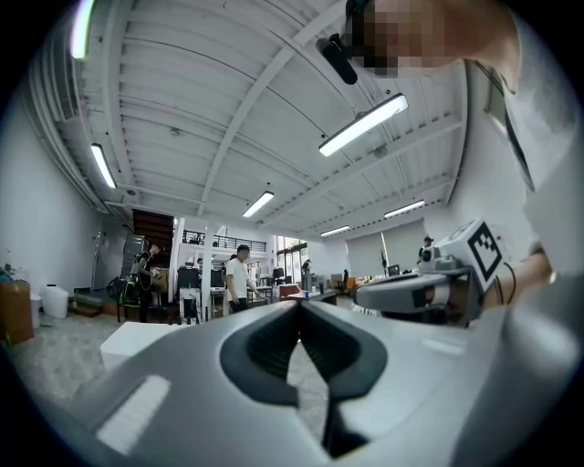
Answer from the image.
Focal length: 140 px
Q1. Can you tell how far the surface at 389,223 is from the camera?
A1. The surface at 389,223 sits about 4.684 m away.

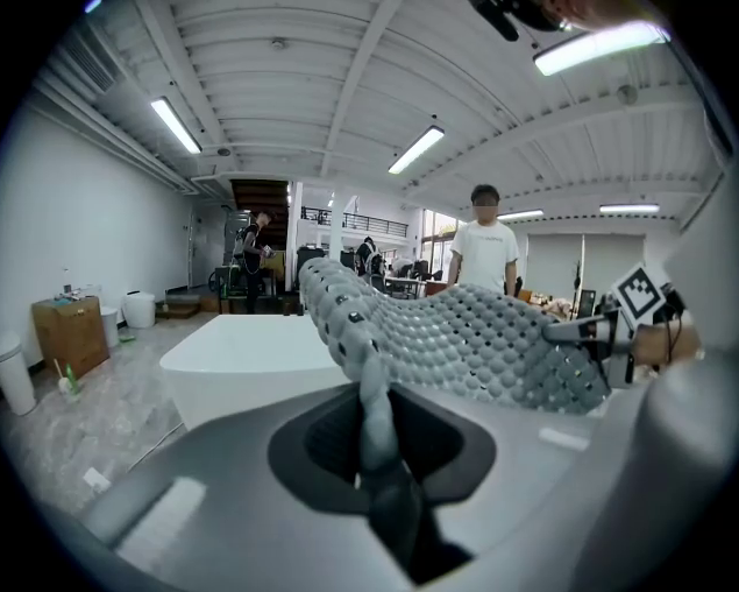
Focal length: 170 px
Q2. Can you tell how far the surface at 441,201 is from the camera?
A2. The surface at 441,201 sits about 3.868 m away.

